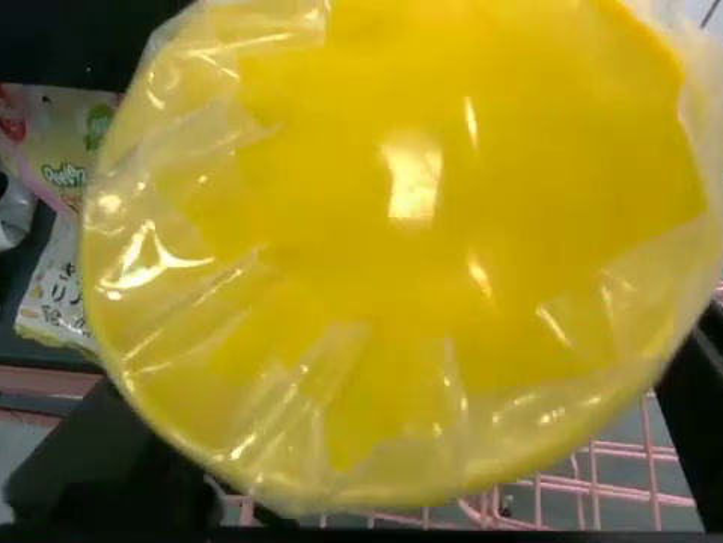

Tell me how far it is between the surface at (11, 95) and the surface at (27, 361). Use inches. 11.2
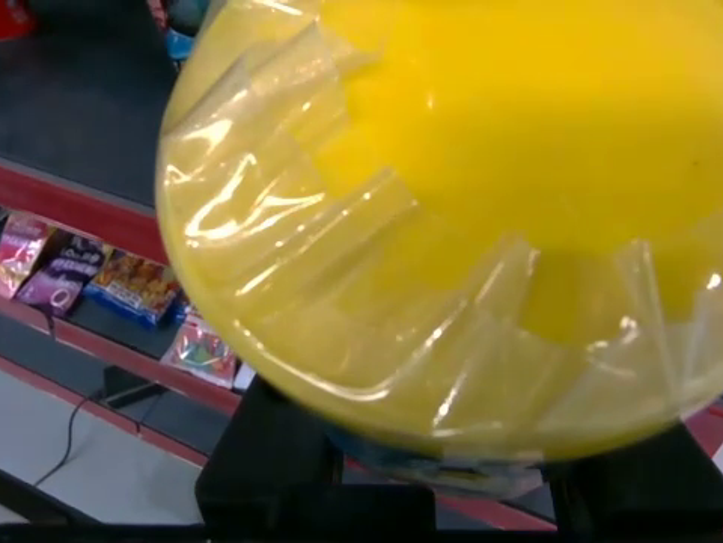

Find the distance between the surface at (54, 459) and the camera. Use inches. 48.4
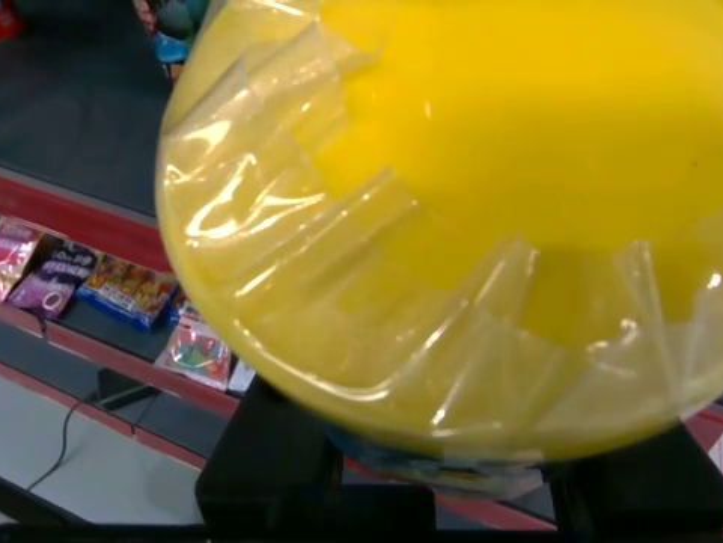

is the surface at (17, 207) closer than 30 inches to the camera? yes
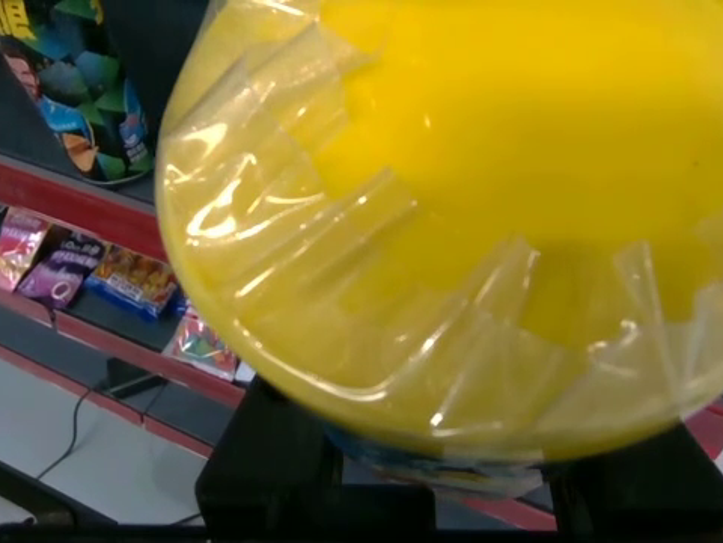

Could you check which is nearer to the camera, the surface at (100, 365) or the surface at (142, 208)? surface at (142, 208)
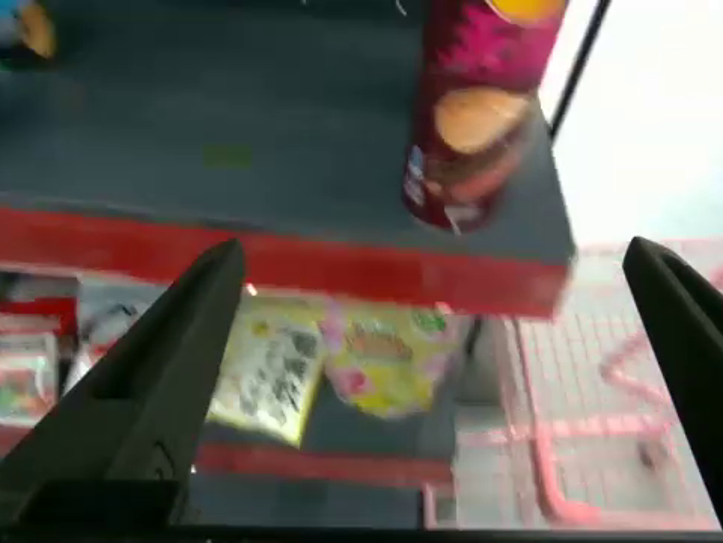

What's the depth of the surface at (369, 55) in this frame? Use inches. 17.8
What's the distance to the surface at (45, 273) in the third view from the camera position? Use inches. 35.2
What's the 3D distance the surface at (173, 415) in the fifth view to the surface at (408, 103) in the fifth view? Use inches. 14.1
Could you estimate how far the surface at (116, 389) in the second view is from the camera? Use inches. 48.6
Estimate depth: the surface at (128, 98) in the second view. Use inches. 20.3
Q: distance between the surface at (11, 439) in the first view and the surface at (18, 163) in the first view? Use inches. 39.0
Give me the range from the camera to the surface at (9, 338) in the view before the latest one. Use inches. 53.0
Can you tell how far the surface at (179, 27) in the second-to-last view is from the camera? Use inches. 13.9
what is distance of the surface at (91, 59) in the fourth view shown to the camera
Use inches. 13.3
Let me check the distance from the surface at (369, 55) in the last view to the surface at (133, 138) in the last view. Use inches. 8.5
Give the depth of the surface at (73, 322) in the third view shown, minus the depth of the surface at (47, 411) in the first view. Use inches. -6.8
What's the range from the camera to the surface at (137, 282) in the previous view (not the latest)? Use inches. 33.0
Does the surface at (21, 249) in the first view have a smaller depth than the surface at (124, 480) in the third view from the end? yes
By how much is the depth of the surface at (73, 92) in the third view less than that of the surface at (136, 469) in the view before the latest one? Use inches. 26.2
